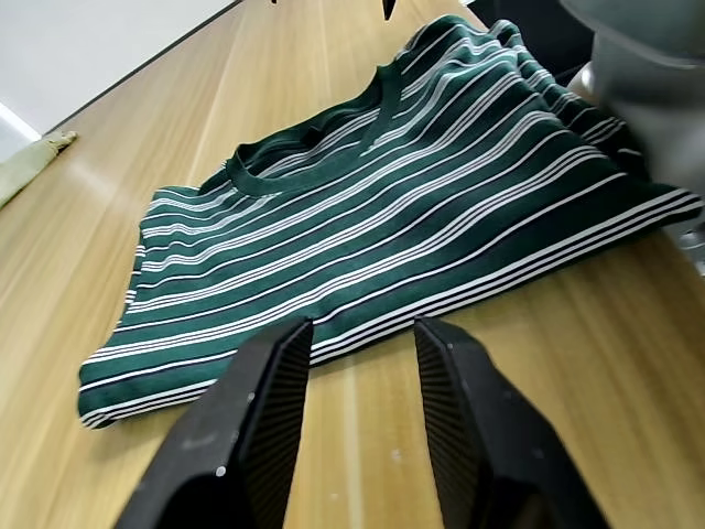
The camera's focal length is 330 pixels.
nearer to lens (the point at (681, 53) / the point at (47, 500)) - the point at (681, 53)
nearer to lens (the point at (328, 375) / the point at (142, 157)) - the point at (328, 375)
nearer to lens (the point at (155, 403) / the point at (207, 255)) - the point at (155, 403)
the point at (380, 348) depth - 16 centimetres
